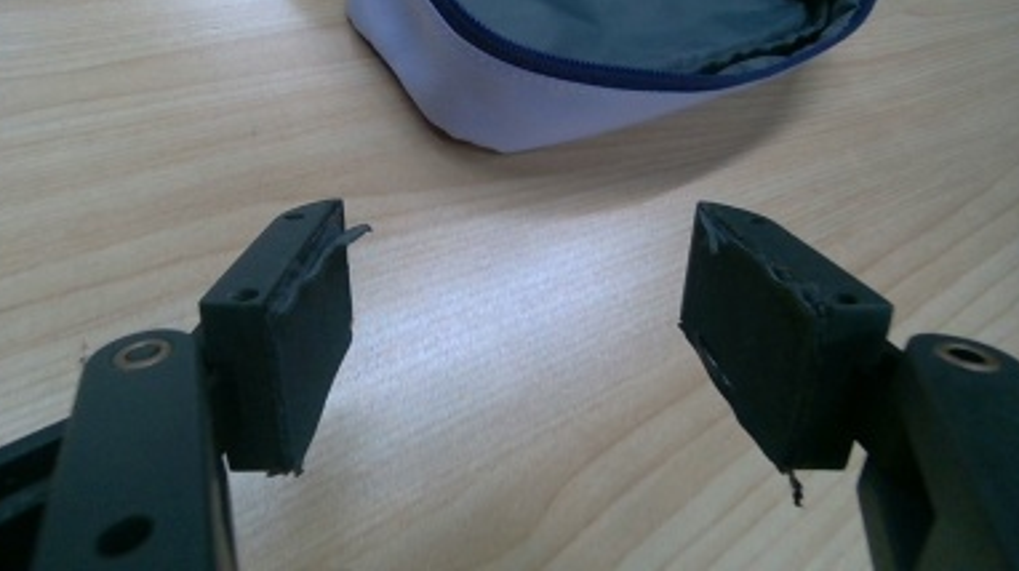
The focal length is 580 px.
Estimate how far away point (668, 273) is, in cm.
19.2
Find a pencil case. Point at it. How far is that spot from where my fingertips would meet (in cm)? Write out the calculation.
Where the fingertips would meet: at (508, 226), depth ≈ 10.8 cm
Pencil case: at (556, 36), depth ≈ 22.9 cm
Forward = object depth - fingertip depth = 22.9 - 10.8 = 12.1 cm
Right of the fingertips ≈ 2.4 cm
Down from the fingertips ≈ -8.1 cm
Distance = sqrt(forward^2 + right^2 + down^2) = sqrt(12.1^2 + 2.4^2 + (-8.1)^2) = 14.8 cm
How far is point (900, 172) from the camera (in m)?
0.249
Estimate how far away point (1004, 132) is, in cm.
28.5
